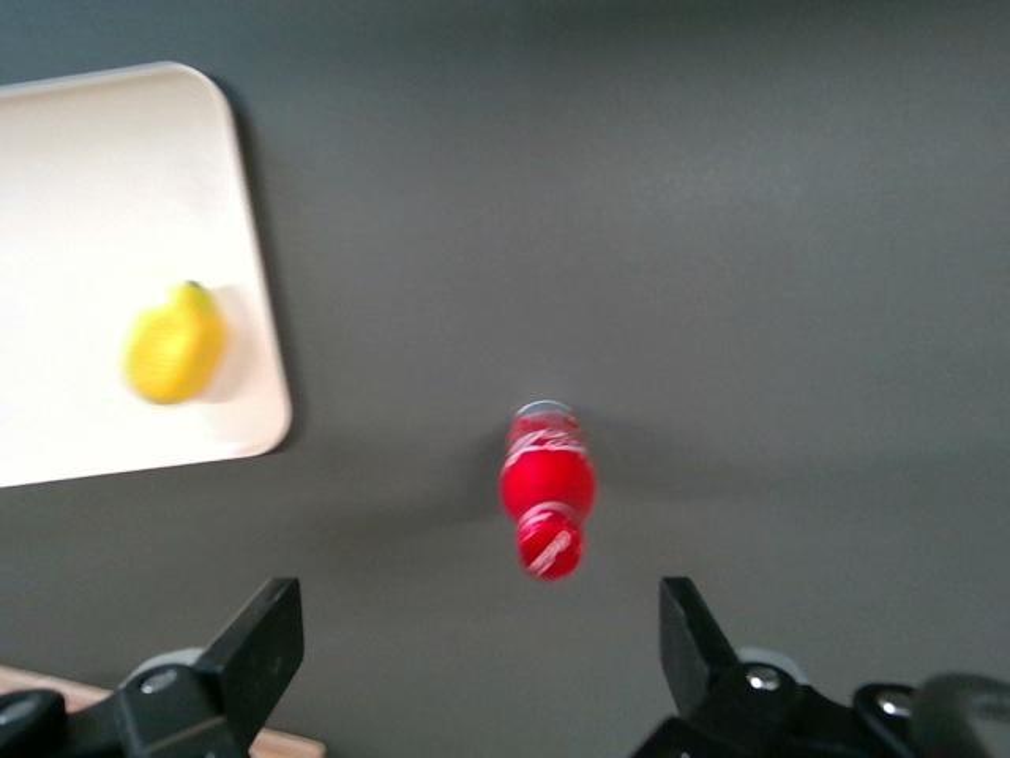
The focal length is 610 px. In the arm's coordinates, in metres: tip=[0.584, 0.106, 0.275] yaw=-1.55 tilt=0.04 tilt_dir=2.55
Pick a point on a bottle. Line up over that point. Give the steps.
Bottle: pixel (548, 480)
Going straight down, the gripper lands at: (508, 394)
Offset right in the picture ≈ 0.023 m
Offset up in the picture ≈ -0.015 m
Picture right, in the arm's axes = (cos(yaw), sin(yaw)) = (cos(-1.55), sin(-1.55)) = (0.021, -1.000)
Picture up, in the arm's axes = (-sin(yaw), cos(yaw)) = (1.000, 0.021)
Move = offset right × picture right + offset up × picture up = 0.023 × (0.021, -1.000) + (-0.015) × (1.000, 0.021) = (-0.015, -0.023) m
New position = tip + move = (0.584, 0.106) + (-0.015, -0.023) = (0.569, 0.083) m
Distance to move = √((-0.015)² + (-0.023)²) = 0.027 m
Lined up already (within 0.02 m)? 0.027 ≥ 0.02, so no
